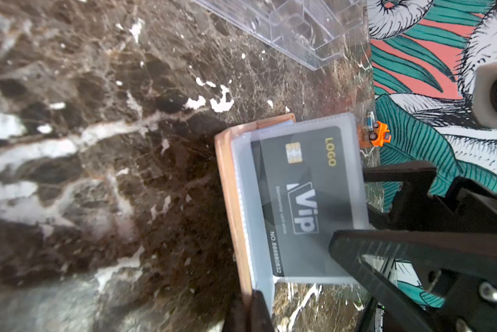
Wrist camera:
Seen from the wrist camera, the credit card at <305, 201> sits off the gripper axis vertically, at 0.8 cm up.
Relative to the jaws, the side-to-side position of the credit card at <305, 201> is 3.2 cm to the right.
